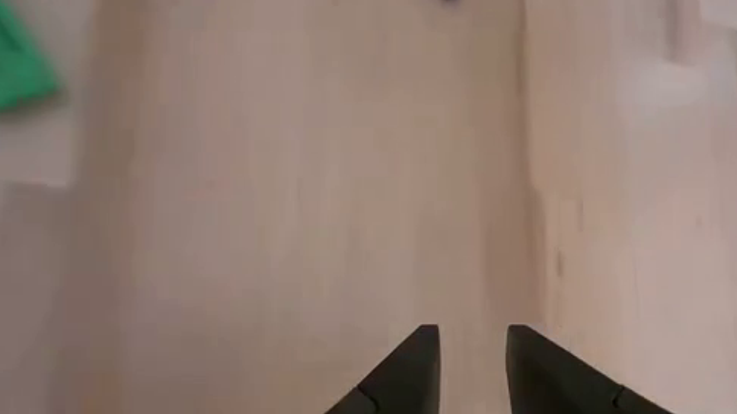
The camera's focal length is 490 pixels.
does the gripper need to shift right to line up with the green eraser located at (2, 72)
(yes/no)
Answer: no
